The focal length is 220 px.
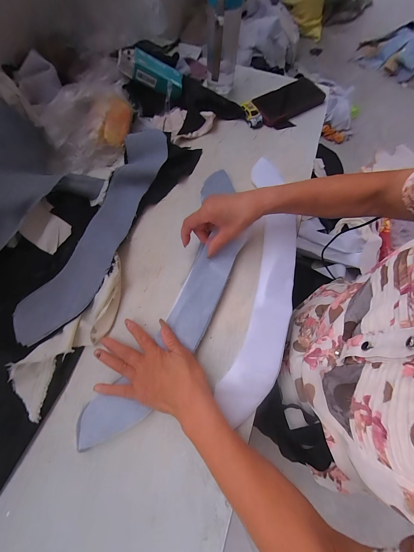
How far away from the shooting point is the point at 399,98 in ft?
3.615

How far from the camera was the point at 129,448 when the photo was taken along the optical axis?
0.283 metres

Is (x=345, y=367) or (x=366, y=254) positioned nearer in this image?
(x=345, y=367)

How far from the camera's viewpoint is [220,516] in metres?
0.271

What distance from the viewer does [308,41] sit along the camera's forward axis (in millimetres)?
1261

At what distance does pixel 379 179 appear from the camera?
30.6 centimetres

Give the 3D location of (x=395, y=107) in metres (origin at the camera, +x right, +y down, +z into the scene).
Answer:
(0.945, -0.847, 1.092)

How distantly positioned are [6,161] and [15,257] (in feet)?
0.483

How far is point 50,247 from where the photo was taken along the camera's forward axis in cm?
34.8

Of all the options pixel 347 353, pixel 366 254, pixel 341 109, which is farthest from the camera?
pixel 341 109

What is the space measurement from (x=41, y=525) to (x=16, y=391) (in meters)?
0.161

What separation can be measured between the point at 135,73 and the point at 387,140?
1217 millimetres

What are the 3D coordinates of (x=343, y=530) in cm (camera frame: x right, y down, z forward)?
(33.6, 62.7, 53.6)

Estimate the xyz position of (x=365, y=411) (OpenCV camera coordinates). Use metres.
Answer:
(0.135, 0.115, 0.185)

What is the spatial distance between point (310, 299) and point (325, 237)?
42.3cm

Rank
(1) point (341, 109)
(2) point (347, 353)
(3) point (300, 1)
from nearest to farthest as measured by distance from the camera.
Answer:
(2) point (347, 353)
(1) point (341, 109)
(3) point (300, 1)

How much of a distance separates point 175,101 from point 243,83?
188 mm

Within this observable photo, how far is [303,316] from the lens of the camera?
0.398 meters

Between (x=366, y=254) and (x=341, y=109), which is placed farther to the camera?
(x=341, y=109)

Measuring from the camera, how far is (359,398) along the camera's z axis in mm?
195

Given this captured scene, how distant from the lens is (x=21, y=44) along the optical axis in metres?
0.433

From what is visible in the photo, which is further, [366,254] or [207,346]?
[366,254]

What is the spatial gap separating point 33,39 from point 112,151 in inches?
10.15
